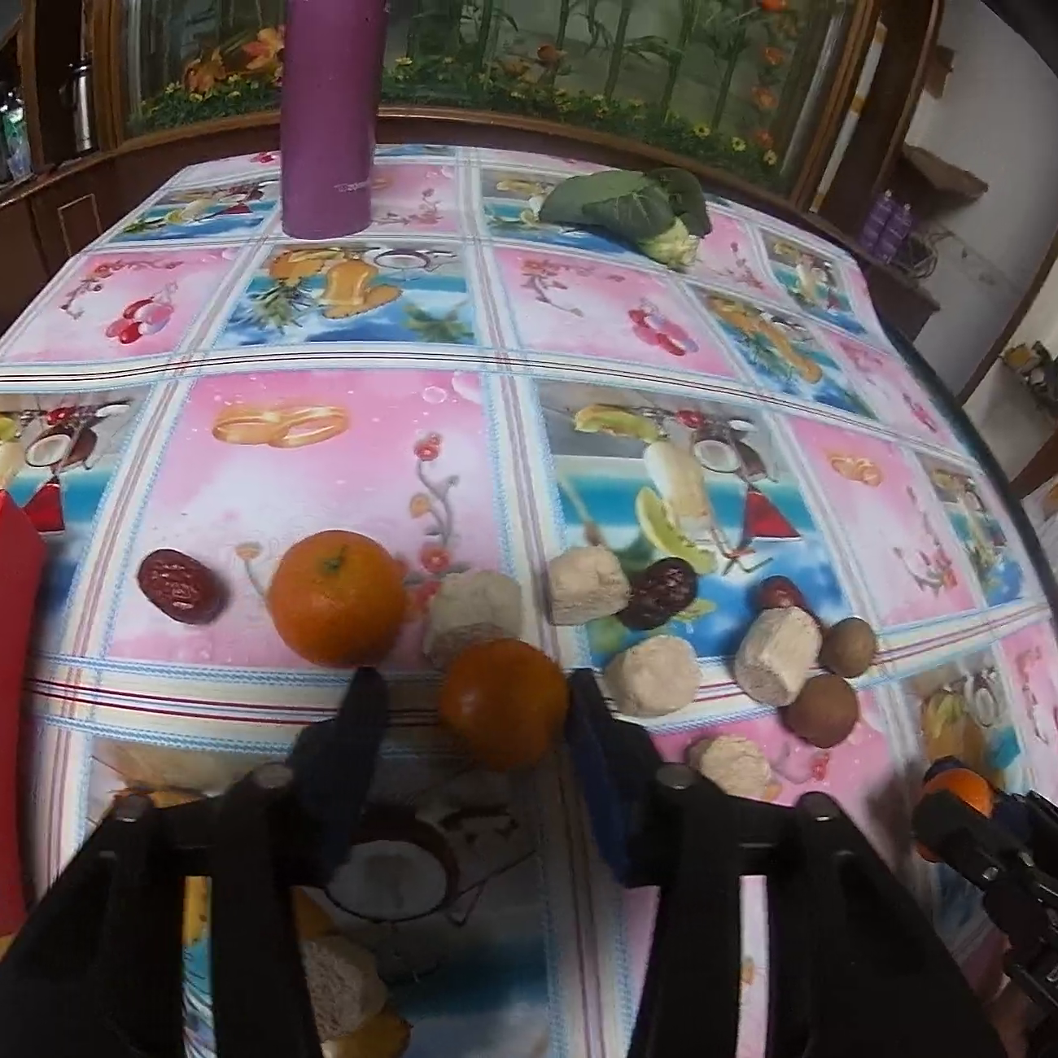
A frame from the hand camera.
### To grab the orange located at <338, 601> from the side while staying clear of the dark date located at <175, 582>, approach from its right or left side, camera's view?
Right.

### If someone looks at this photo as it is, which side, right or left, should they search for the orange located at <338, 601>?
Left.

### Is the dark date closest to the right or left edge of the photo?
Left.

